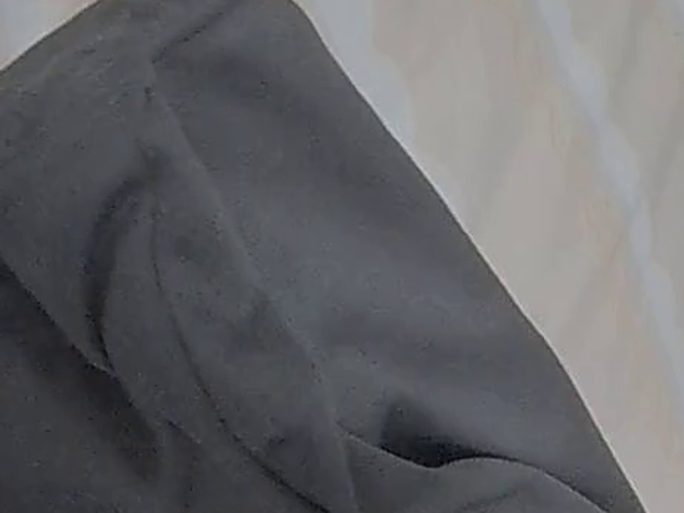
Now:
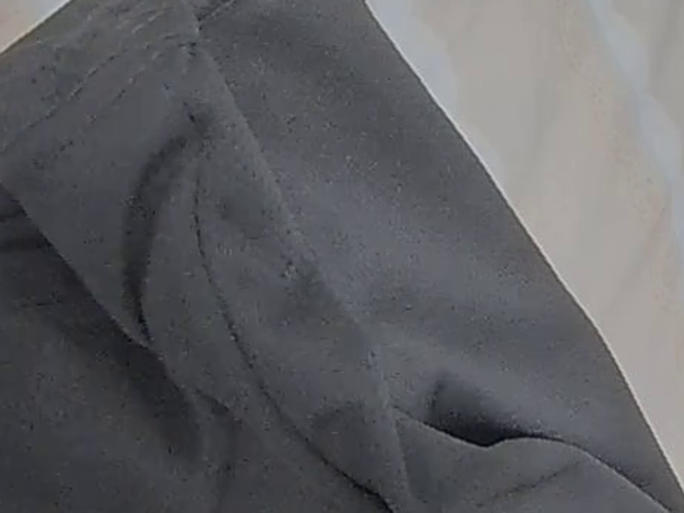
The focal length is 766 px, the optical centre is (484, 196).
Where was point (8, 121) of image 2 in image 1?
out of view
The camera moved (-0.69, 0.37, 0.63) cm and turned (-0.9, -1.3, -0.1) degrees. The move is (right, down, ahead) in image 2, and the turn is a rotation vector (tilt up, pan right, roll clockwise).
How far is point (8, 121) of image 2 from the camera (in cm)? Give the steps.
Match in image 1: out of view, so can't triangulate
Depth by eye ≈ 10.0 cm
